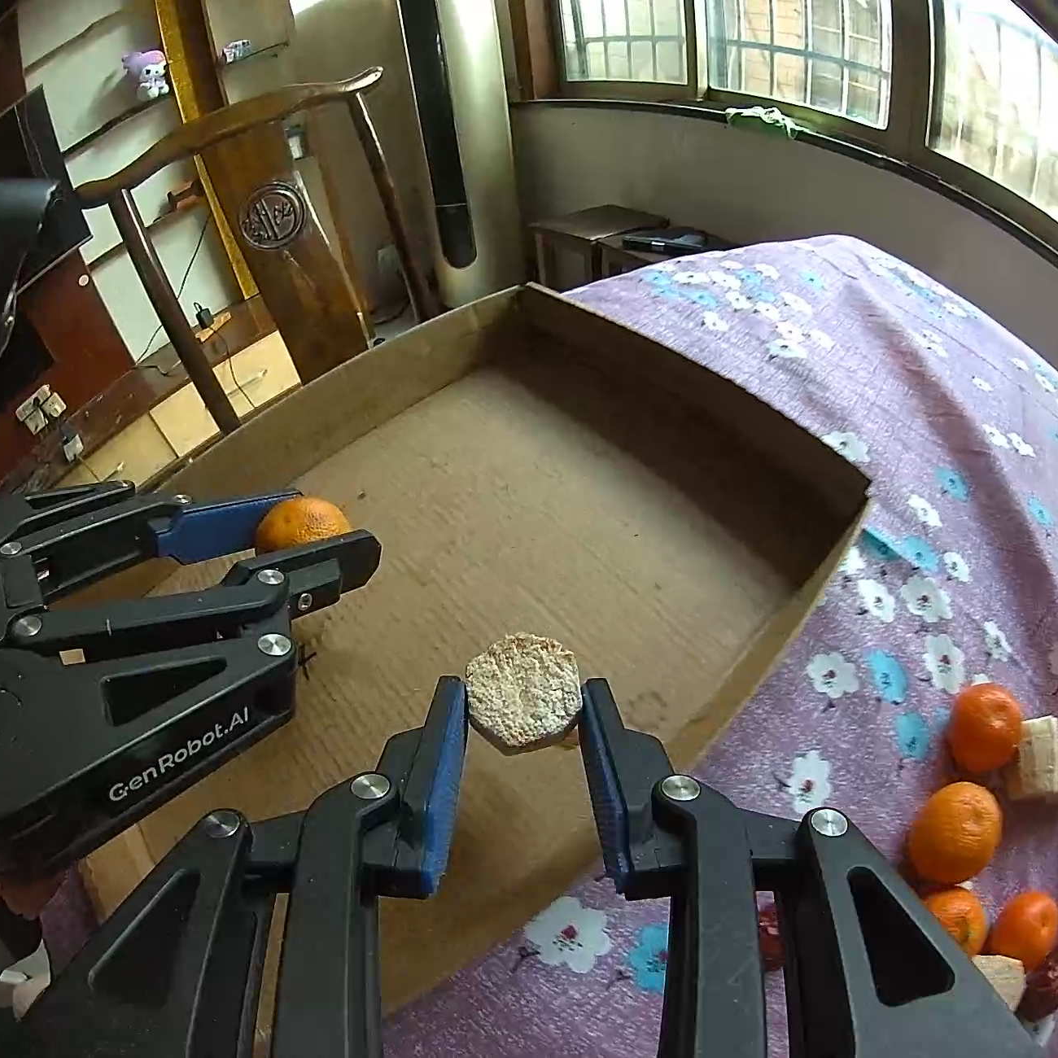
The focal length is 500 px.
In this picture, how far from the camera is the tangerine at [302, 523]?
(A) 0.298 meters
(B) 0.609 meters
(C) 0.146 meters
C
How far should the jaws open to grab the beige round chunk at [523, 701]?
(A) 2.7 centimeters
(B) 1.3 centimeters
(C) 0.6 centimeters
A
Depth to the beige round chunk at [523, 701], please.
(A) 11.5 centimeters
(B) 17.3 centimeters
A
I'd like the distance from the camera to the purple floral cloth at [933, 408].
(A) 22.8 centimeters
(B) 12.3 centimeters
A
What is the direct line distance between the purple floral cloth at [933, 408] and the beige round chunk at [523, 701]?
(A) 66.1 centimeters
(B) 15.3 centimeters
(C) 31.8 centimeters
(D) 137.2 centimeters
C
